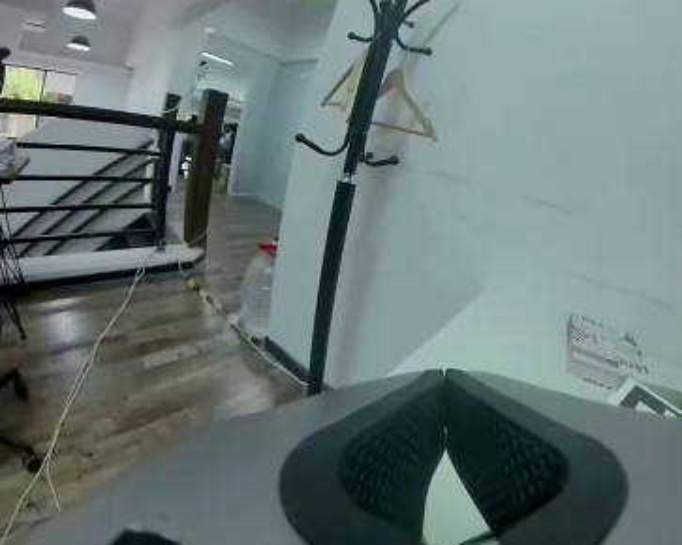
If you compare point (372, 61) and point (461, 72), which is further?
point (461, 72)

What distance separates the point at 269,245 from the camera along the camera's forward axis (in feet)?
4.777

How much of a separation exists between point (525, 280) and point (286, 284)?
1000 millimetres

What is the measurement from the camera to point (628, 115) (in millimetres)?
373

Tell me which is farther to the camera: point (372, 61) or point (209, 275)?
point (209, 275)

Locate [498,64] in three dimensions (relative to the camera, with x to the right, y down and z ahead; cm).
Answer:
(40.2, -58.1, 57.2)

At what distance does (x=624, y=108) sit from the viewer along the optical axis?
0.375 m

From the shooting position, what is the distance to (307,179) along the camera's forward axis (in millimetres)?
1157

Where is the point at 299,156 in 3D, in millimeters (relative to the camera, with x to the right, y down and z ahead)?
(-191, -476, 1175)

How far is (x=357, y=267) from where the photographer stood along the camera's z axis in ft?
3.362

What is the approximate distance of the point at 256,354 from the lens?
1.502 metres

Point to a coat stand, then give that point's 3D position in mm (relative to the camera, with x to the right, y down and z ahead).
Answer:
(369,102), at (48, -416, 630)

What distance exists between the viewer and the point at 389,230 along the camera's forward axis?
0.908 metres

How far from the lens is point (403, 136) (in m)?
0.824

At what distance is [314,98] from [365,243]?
645 millimetres

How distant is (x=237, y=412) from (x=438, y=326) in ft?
2.896

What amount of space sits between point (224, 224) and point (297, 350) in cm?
236.9

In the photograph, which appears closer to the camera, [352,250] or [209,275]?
[352,250]
